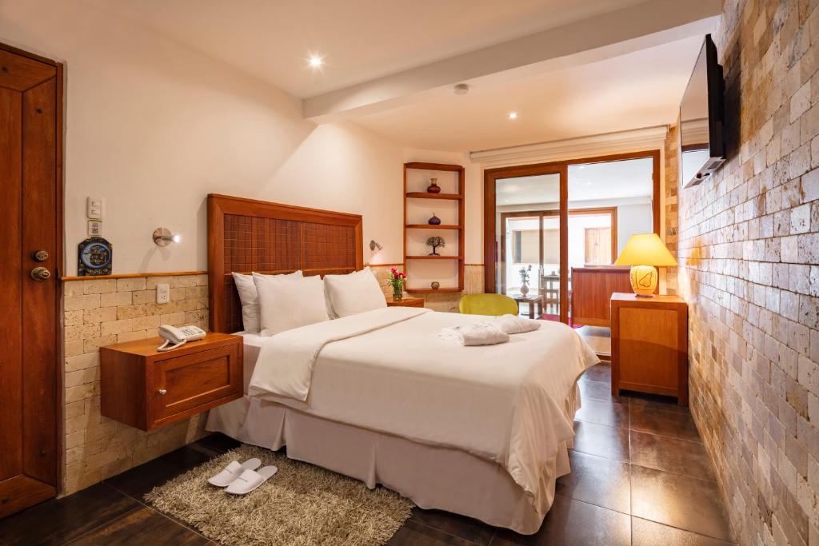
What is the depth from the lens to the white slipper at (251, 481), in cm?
210.9
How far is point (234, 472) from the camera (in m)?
2.176
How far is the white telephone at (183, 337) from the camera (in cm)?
218.6
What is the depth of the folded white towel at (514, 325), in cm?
264.6
